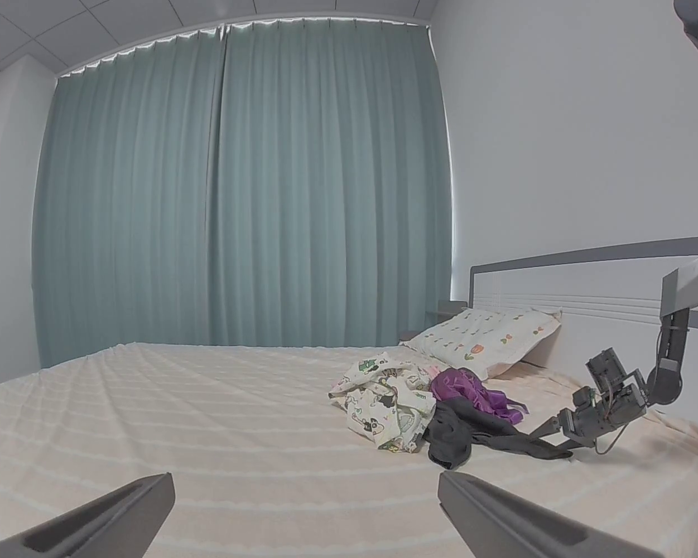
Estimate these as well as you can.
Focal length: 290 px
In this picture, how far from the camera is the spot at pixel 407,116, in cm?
Close to 199.9 centimeters.
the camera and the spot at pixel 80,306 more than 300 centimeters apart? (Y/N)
N
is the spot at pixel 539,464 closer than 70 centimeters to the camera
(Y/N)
Y
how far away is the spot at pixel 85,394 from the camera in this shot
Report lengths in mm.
The spot at pixel 85,394 sits about 557 millimeters away.
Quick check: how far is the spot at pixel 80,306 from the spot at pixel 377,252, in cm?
226.5 centimeters
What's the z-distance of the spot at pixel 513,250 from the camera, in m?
Its depth is about 1.296 meters.
